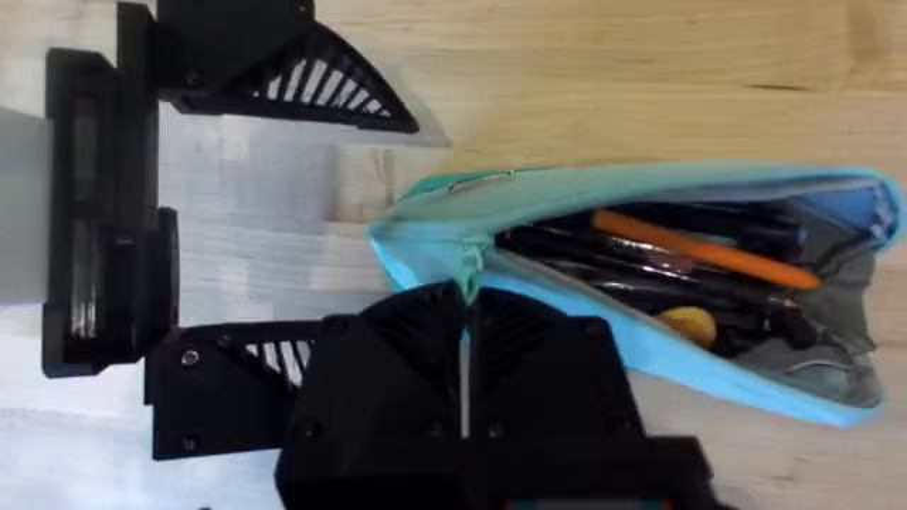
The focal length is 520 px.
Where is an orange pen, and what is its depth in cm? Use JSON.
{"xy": [709, 251], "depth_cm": 24.7}
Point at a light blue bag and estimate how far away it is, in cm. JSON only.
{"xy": [468, 199], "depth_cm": 22.7}
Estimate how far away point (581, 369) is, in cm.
13.6
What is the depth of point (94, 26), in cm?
33.2
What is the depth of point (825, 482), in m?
0.279
